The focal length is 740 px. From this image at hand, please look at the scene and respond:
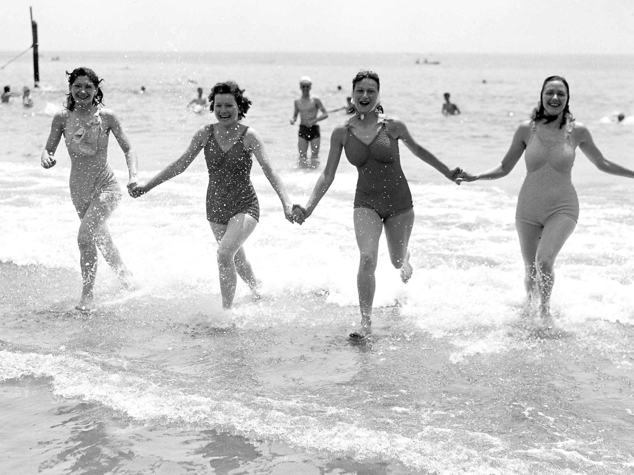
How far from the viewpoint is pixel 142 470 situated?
3.70 m

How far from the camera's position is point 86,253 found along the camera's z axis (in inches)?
254

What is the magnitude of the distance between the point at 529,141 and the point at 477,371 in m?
1.92

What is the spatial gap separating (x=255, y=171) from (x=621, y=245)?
27.3ft

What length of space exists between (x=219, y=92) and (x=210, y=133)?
1.20 ft

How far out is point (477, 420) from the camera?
169 inches

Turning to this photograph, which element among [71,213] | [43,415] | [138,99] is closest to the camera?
[43,415]

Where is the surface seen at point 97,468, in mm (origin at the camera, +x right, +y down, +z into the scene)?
(-1106, 1165, 3713)

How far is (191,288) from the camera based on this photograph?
23.6ft

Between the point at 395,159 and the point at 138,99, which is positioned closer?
the point at 395,159

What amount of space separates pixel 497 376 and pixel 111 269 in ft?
14.0

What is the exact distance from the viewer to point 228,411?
170 inches

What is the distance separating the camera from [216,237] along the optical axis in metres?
6.27

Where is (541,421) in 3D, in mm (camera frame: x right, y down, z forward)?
(1301, 1064, 4283)

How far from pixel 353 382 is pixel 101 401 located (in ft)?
5.26

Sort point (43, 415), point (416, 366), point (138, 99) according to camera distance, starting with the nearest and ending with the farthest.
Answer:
point (43, 415) < point (416, 366) < point (138, 99)

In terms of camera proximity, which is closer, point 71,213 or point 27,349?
point 27,349

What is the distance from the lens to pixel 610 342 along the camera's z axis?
567 centimetres

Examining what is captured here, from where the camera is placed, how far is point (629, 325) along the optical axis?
6062mm

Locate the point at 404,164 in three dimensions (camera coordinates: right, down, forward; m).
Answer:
(1.88, -1.57, 15.88)

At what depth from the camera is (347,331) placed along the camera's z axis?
5.99 metres

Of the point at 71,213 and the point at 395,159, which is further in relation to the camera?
the point at 71,213

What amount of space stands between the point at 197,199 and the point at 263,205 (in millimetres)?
1161
